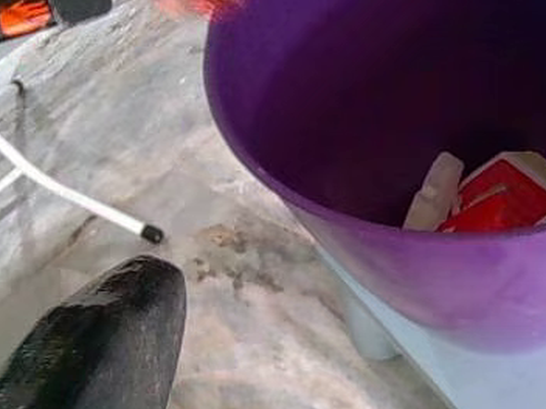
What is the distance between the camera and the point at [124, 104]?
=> Maybe 1.258 m.
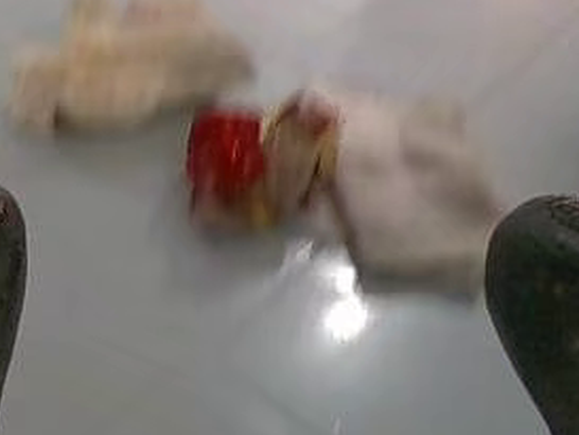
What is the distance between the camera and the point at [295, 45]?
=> Maybe 0.528 m.
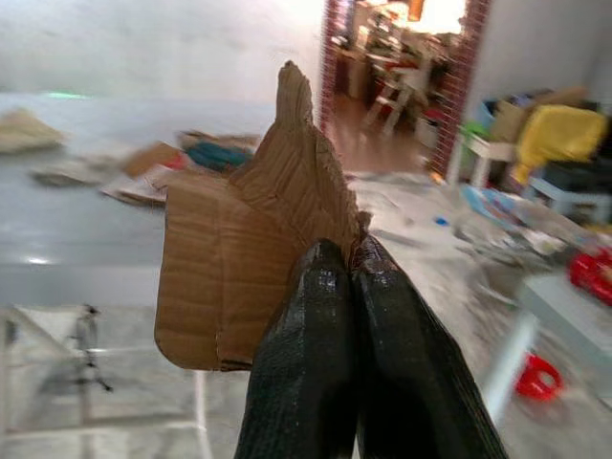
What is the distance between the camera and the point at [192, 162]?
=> Maybe 0.509 m.
